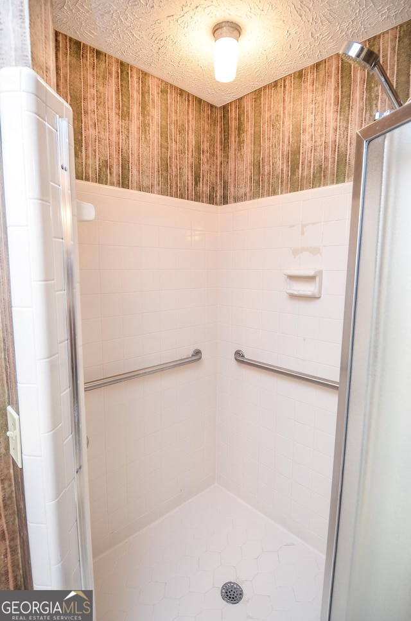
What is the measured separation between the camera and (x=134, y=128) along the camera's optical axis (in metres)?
1.52

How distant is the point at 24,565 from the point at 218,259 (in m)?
1.59

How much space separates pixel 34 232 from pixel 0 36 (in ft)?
1.27

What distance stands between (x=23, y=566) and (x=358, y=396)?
881mm

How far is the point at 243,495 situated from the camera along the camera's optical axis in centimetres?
195

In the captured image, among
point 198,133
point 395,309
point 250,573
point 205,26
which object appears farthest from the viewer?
point 198,133

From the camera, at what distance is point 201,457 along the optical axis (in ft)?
6.57

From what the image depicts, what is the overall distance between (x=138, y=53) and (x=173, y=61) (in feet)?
0.51

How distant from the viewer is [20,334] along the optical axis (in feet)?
2.13

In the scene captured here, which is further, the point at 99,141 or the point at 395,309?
the point at 99,141

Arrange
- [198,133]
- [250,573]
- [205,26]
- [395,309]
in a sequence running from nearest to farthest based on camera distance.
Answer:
[395,309] < [205,26] < [250,573] < [198,133]

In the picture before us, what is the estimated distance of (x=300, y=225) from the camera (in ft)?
5.07

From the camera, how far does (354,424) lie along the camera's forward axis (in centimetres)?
78

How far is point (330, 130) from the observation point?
1.43 m

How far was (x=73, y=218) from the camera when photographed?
2.51ft

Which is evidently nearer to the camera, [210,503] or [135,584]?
[135,584]

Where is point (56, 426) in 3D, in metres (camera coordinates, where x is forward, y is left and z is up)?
(0.69, 0.32, -0.25)

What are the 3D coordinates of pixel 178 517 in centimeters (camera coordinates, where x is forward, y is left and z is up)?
(182, 15, -117)

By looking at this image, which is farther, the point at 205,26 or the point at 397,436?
the point at 205,26

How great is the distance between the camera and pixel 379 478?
715 mm

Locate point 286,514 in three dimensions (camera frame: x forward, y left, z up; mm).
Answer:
(1722, -432, -1094)

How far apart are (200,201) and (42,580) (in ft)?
5.57

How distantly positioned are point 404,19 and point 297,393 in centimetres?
158
